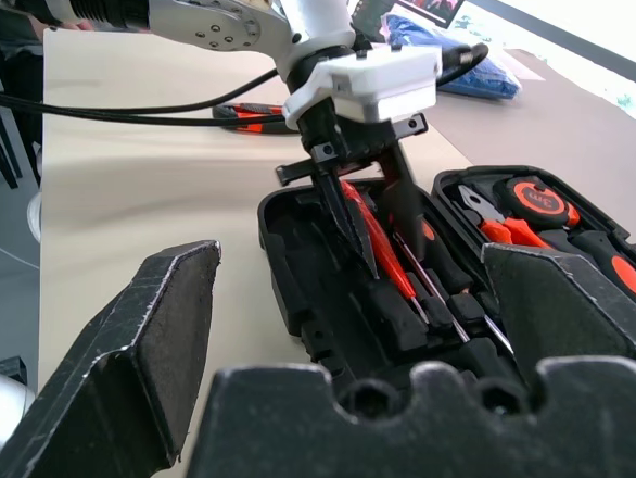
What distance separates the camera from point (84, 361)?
0.06 metres

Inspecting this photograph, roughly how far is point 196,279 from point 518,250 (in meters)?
0.07

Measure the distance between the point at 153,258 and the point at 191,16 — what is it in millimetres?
232

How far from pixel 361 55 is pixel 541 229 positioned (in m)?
0.23

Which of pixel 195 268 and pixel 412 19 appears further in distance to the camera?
pixel 412 19

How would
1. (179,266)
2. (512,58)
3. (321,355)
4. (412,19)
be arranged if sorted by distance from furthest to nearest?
(512,58) > (412,19) > (321,355) > (179,266)

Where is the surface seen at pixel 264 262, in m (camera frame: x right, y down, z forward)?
(-0.035, 0.015, 0.285)

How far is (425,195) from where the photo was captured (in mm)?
327

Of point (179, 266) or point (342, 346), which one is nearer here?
point (179, 266)

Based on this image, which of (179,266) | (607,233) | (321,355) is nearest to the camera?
(179,266)

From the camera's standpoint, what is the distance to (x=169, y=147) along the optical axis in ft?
1.19

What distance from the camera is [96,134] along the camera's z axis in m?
0.36

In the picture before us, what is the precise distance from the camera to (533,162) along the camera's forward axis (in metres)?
0.46

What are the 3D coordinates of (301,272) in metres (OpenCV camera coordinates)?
(-0.010, 0.020, 0.271)

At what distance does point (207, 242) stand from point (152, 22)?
0.23 m

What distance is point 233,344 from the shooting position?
236 mm

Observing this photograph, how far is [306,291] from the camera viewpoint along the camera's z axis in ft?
0.86

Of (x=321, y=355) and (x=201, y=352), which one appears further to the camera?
(x=321, y=355)

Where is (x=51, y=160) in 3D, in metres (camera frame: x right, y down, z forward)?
(-0.200, -0.059, 0.324)

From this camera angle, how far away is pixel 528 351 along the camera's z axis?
83mm

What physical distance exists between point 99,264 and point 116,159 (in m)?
0.11

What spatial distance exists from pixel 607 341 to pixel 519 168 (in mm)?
359

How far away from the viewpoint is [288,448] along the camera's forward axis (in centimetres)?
4.4
